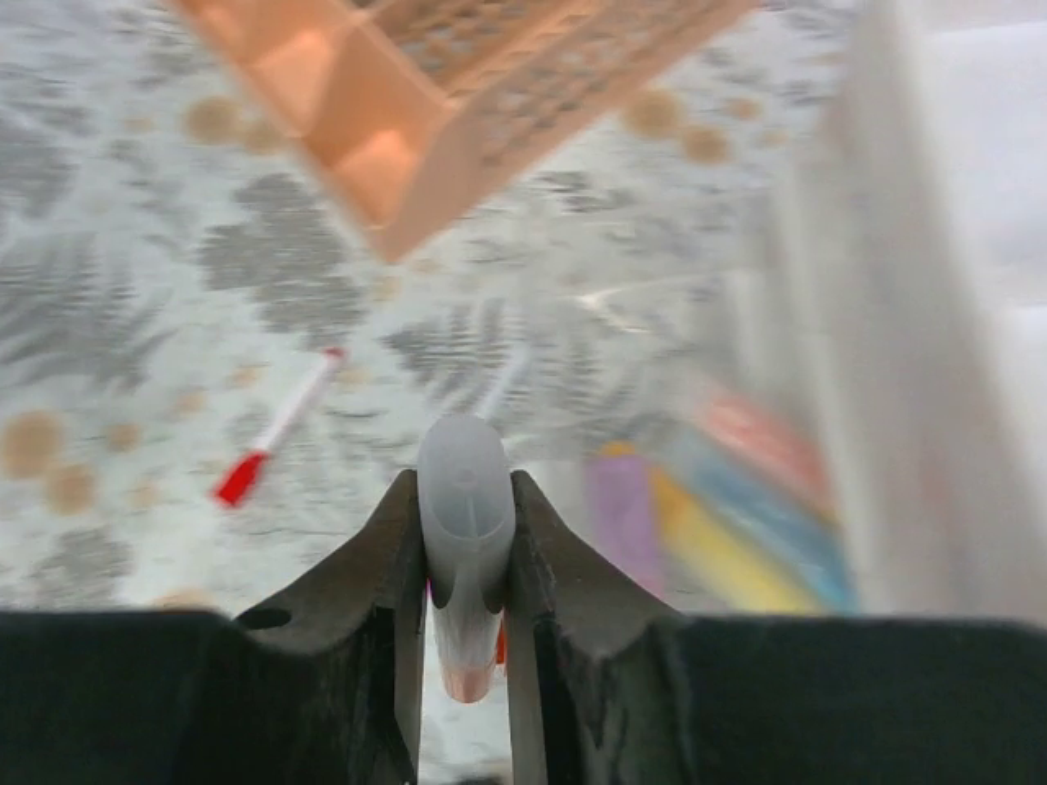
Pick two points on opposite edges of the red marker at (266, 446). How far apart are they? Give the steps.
Actual size ≈ 10.7 cm
Edges: (224, 503), (340, 348)
Size in the image = √((340 − 224)² + (503 − 348)²) = 194 px
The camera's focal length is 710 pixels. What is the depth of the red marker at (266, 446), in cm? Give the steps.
Distance = focal length × actual size / size in the image = 710 × 10.7 / 194 = 39.2 cm
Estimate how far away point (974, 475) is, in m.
0.207
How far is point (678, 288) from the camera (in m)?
0.410
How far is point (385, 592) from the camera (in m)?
0.083
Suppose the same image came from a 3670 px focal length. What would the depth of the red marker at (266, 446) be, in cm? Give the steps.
Distance = focal length × actual size / size in the image = 3670 × 10.7 / 194 = 202.4 cm
